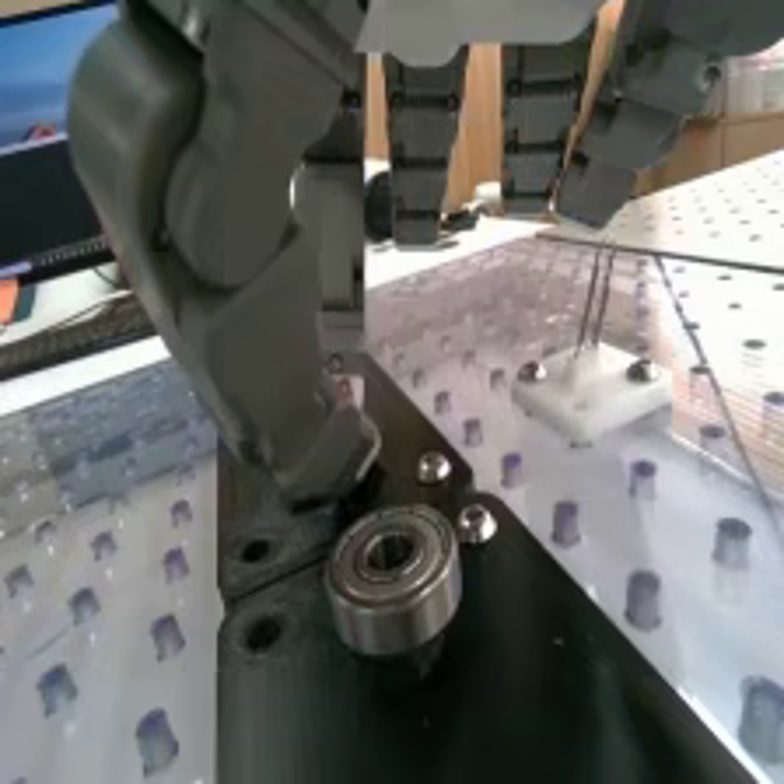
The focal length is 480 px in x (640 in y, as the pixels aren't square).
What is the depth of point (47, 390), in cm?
60.9
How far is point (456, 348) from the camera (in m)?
0.23
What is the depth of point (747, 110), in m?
2.27
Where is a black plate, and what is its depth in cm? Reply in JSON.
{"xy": [523, 701], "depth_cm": 7.6}
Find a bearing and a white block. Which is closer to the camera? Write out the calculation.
Bearing: at (397, 582), depth ≈ 8.0 cm
White block: at (593, 393), depth ≈ 15.3 cm
Comparison: 8.0 < 15.3
Answer: bearing
